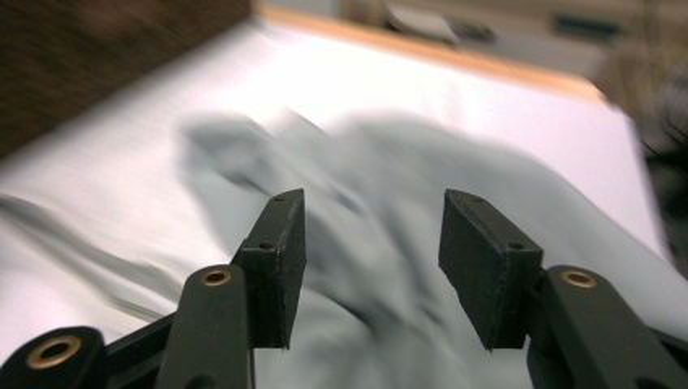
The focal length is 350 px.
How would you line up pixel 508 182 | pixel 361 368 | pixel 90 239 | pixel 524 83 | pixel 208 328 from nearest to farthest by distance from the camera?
pixel 208 328, pixel 361 368, pixel 90 239, pixel 508 182, pixel 524 83

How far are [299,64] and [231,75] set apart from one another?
0.07 meters

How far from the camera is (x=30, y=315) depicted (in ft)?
0.59

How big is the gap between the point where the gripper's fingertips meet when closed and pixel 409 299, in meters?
0.11

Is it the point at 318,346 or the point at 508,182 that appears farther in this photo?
the point at 508,182

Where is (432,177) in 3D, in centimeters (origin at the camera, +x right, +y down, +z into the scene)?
(6.9, -1.3, 27.2)

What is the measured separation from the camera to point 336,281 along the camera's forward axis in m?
0.20

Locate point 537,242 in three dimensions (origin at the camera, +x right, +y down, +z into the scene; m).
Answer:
(0.130, 0.032, 0.234)

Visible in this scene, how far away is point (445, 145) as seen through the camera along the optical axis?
0.988ft

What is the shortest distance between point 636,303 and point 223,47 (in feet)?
1.42

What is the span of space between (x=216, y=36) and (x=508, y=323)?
0.43 metres

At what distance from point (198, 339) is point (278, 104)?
0.30m

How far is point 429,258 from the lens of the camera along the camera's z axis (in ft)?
0.72

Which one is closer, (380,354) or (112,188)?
(380,354)

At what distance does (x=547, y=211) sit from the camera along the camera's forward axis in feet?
0.84

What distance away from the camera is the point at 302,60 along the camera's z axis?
39.2 cm

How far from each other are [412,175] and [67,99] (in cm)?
28.5

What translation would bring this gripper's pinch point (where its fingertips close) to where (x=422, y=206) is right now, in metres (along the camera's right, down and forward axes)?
(0.047, 0.002, 0.138)

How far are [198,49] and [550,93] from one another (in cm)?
38.9

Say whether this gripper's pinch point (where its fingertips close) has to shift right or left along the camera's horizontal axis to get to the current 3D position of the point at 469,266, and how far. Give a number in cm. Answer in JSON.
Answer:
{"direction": "right", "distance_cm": 2.1}

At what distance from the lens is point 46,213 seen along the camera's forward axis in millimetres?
225

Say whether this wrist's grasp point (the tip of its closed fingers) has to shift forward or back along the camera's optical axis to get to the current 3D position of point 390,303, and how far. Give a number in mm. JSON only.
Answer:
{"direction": "forward", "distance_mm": 85}

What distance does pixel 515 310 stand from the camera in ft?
0.24

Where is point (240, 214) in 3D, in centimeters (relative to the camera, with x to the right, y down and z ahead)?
(-6.8, 1.4, 23.4)

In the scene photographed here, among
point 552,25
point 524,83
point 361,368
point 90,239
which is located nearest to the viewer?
point 361,368

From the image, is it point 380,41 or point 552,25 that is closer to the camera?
point 380,41

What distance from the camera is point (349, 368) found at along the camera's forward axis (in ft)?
0.56
